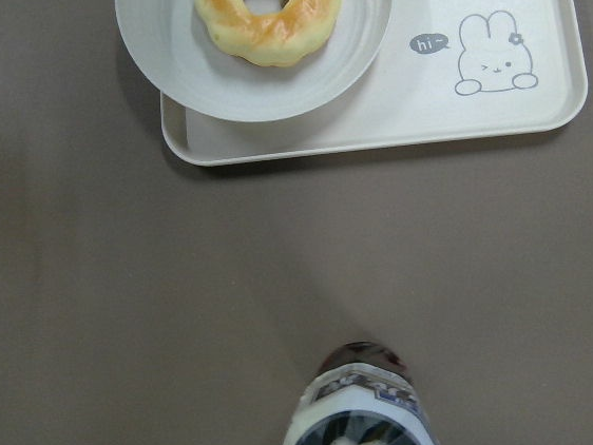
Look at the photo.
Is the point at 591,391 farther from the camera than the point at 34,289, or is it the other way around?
the point at 34,289
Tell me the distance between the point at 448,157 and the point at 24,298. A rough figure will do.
33 cm
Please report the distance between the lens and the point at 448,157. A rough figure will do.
35 cm
